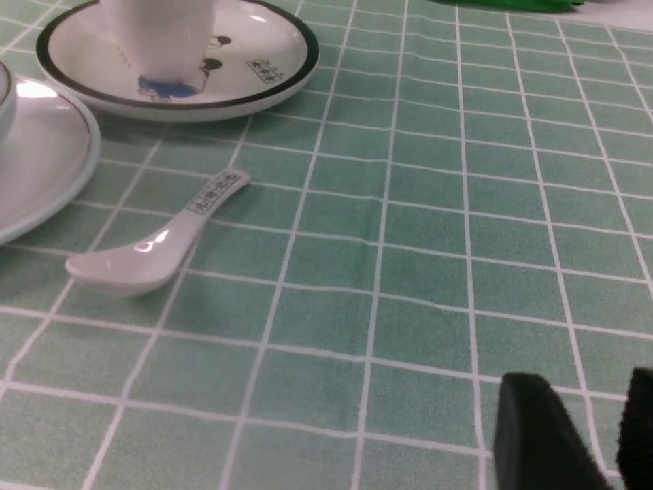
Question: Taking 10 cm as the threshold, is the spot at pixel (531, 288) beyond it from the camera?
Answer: Yes.

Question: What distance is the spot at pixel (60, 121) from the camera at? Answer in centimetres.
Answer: 37.0 cm or so.

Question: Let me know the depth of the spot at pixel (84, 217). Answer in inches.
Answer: About 13.2 in.

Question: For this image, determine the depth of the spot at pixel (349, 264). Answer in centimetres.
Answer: Around 32.1 cm.

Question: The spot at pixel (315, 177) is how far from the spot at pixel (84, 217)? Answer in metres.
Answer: Best guess: 0.130 m.

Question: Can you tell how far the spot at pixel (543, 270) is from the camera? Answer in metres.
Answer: I'd say 0.327 m.

